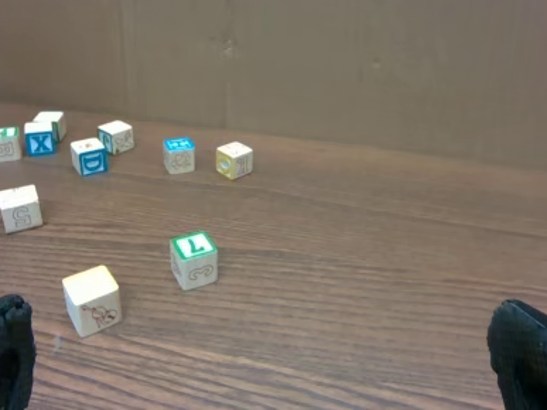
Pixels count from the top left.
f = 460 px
gripper aperture needed for the pale wooden cube at column 233, row 154?
=> About 1.6 inches
